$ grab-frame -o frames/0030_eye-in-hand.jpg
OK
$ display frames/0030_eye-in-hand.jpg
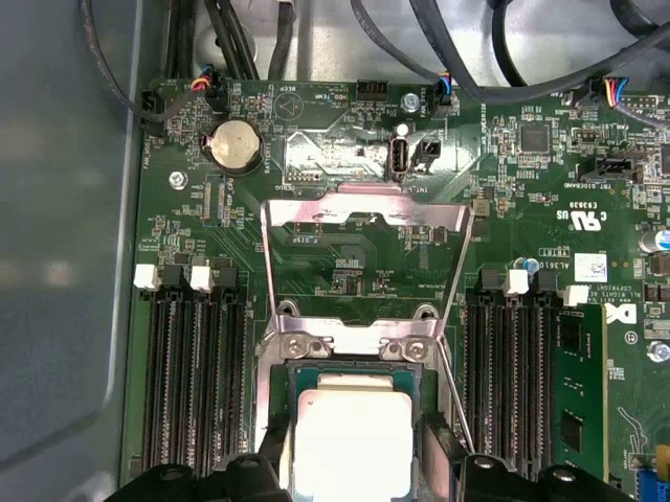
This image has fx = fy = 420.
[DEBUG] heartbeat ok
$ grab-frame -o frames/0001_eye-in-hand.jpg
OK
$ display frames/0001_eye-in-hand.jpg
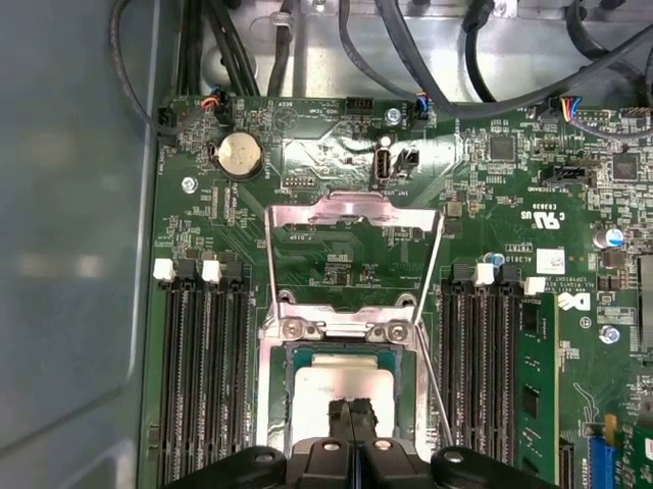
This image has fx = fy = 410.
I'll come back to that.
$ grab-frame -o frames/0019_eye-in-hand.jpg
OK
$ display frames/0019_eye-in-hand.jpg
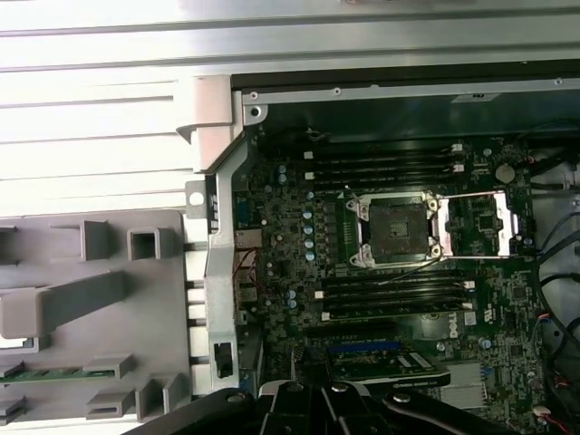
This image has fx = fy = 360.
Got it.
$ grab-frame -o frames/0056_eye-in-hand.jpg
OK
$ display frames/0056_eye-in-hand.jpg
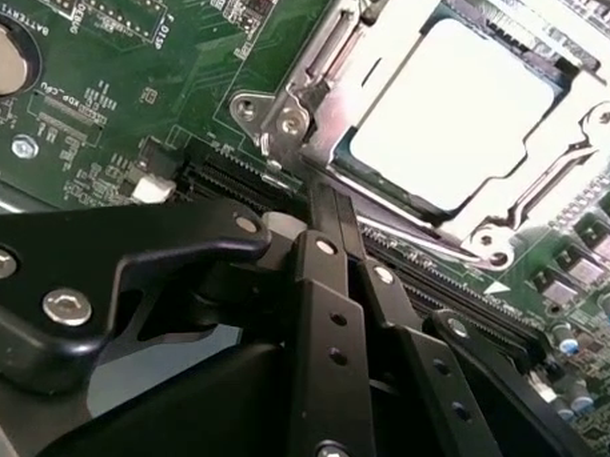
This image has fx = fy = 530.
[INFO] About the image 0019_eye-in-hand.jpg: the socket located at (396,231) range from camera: 362 mm
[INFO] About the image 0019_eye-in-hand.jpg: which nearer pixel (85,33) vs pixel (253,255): pixel (253,255)
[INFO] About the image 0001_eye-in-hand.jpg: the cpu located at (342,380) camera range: 173 mm
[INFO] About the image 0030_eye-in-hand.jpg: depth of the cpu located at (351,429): 150 mm
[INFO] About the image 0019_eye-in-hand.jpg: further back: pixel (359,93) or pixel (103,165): pixel (103,165)
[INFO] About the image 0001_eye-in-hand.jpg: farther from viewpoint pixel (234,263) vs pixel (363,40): pixel (363,40)
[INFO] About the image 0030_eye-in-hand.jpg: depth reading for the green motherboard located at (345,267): 167 mm
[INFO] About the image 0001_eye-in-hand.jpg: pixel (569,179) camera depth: 185 mm
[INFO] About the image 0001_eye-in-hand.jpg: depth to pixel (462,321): 180 mm
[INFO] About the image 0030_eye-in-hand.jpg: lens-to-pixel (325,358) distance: 159 mm
